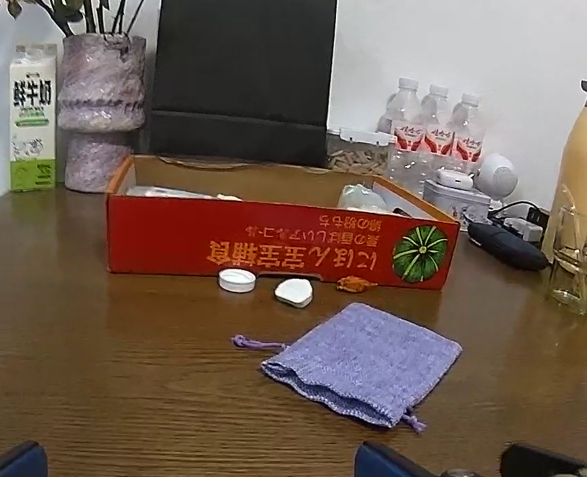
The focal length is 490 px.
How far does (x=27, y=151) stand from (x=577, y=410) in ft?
2.46

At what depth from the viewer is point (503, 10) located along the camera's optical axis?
0.81m

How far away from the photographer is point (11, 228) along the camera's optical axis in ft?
1.63

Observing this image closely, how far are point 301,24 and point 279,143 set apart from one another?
7.23 inches

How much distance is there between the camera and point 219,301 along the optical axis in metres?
0.38

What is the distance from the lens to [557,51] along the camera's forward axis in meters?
0.84

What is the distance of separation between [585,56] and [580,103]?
10.4 centimetres

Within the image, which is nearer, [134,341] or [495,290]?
[134,341]

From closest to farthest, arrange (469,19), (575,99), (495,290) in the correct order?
1. (495,290)
2. (469,19)
3. (575,99)

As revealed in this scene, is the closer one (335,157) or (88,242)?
(88,242)

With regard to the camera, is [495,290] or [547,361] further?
[495,290]

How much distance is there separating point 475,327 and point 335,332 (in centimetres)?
14.8

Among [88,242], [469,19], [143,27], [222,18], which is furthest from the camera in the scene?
[469,19]

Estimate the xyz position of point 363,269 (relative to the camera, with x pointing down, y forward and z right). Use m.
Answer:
(0.027, 0.453, 0.065)

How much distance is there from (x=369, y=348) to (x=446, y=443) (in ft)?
0.31

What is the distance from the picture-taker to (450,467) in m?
0.23

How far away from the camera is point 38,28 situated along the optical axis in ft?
2.29

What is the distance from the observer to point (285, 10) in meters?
0.66

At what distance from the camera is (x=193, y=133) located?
2.266 ft

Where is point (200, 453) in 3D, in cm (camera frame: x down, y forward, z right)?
(10.1, 21.3, -4.2)

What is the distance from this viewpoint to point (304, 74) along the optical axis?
689 millimetres

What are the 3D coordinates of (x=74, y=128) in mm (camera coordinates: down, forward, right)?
(-168, 645, -305)

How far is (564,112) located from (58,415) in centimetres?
102.4
